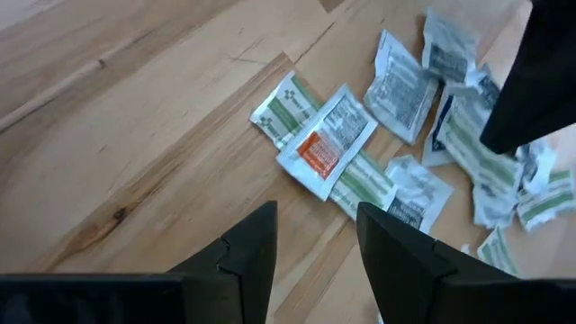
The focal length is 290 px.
1. Suppose a detector swapped the horizontal pixel positions of the green-striped packet at [492, 251] and the white packet at [399, 98], with x growing rightward. Would the x-value it gives the green-striped packet at [492, 251] be too large or too small?
too small
2. To lose sight of the thin packet at [448, 54] as quickly as possible by panning, which way should the camera go, right or left?
left
3. In 'from the camera, the white packet at [399, 98] is on the ___ of the green-striped packet at [492, 251]', which option is incorrect, right or left?
right
4. Scanning the image from left to right, would you reach the thin packet at [448, 54] after or before the gripper?
after
5. Sliding a ruler held flat across the picture from its bottom edge upward, which of the green-striped packet at [492, 251] or the green-white strip packet at [363, 184] does the ruler reach first?
the green-striped packet
